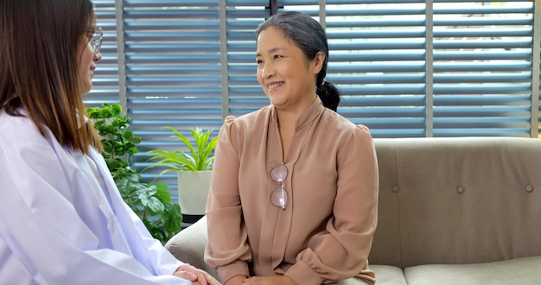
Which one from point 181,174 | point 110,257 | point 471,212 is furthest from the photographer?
point 181,174

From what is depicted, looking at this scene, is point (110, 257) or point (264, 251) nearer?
point (110, 257)

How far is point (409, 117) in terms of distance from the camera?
3785mm

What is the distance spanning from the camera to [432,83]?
3.70 meters

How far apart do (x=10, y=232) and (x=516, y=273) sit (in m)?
2.00

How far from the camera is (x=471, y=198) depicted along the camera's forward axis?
111 inches

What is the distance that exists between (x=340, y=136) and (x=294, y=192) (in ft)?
0.83

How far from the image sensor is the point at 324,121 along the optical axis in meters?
2.30

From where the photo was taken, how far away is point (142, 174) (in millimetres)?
3902

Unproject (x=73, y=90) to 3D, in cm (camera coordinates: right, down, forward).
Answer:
(-48, -13, 157)

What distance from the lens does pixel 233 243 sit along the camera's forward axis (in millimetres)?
2230

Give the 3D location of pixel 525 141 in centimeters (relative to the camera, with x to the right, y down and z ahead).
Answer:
(114, -1, 289)

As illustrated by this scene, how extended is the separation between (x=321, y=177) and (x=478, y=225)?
986 millimetres

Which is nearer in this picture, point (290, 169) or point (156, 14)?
point (290, 169)

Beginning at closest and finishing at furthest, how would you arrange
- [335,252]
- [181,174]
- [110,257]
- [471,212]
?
[110,257] < [335,252] < [471,212] < [181,174]

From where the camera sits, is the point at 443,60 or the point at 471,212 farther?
the point at 443,60

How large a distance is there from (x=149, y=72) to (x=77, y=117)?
7.41ft

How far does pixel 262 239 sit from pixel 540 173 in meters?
1.34

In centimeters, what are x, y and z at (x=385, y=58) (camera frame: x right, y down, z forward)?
(66, -48, 371)

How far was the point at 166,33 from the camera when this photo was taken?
385 cm

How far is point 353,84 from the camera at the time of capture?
3738 mm

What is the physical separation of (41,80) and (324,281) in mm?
1160

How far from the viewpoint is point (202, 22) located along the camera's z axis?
12.5 ft
